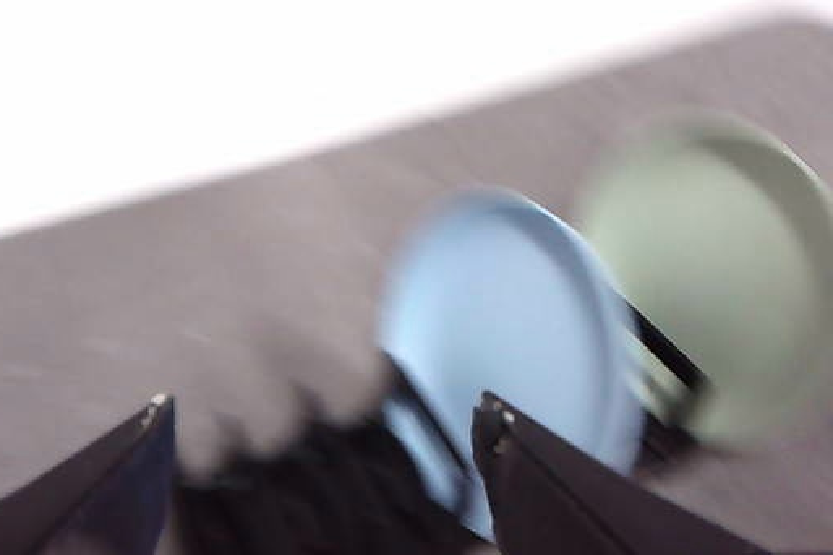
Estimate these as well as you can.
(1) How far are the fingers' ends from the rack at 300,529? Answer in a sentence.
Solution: The rack at 300,529 is located 36.9 centimeters from the end effector's fingertips.
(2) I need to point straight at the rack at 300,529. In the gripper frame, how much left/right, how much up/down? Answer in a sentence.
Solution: To center the rack at 300,529 on the tool axis, the gripper moves 1.7 centimeters to the left and 25.0 centimeters down.
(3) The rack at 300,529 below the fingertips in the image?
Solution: Yes.
